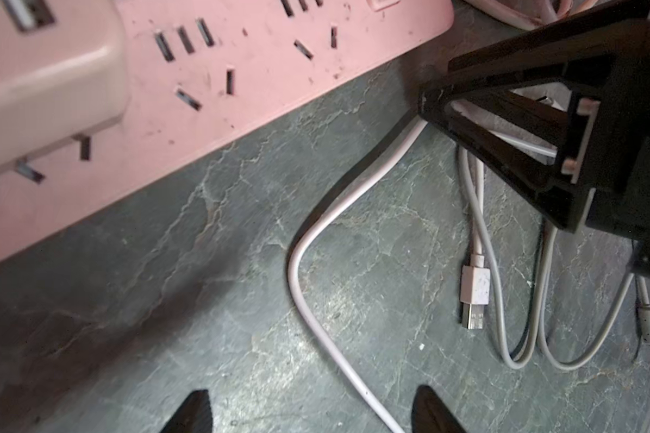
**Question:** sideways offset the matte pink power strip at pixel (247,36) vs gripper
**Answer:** left: 1.9 centimeters

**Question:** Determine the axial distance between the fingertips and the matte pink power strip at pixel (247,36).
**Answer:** 5.9 centimeters

